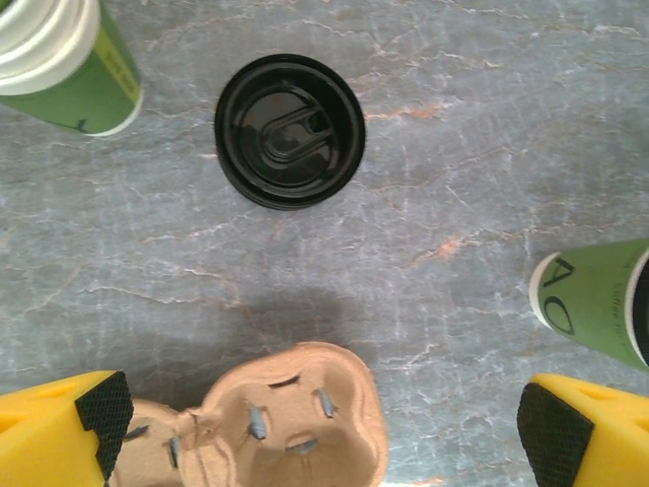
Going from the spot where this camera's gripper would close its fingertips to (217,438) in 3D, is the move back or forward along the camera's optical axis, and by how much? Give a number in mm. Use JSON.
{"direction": "forward", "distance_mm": 135}

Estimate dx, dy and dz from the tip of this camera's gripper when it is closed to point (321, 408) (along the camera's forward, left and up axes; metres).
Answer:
(0.180, 0.000, -0.078)

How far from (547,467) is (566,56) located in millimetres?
324

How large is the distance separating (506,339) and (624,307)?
0.340 feet

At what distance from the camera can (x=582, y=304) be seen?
0.233 meters

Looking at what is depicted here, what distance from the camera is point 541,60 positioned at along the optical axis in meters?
0.302

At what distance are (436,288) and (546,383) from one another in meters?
0.206

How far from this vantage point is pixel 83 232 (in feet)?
0.866

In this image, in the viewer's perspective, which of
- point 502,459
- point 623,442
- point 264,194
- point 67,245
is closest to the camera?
point 623,442

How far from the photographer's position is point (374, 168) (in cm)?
28.6

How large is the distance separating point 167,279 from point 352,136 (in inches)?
6.06

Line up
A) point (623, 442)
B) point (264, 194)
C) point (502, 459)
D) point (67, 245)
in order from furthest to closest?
point (502, 459), point (67, 245), point (264, 194), point (623, 442)

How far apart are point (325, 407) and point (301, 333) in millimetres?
54

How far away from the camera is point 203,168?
273 mm

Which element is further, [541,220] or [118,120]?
[541,220]

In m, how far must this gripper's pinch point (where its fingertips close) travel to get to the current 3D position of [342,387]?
0.167

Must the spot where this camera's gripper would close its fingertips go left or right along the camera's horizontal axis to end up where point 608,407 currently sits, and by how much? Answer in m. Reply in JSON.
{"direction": "right", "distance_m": 0.052}

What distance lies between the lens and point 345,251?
282 millimetres

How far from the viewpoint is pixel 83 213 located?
26.4 centimetres

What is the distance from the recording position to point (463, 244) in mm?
292

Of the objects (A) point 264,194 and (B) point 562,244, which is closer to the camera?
(A) point 264,194

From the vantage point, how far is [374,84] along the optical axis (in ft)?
0.943

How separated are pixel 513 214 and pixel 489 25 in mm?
143

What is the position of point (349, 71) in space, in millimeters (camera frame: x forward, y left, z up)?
(286, -21, 124)

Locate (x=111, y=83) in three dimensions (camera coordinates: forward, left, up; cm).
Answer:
(21.0, 11.1, 8.5)

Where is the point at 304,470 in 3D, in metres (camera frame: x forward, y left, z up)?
(0.255, 0.010, -0.145)

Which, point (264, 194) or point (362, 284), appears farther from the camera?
point (362, 284)
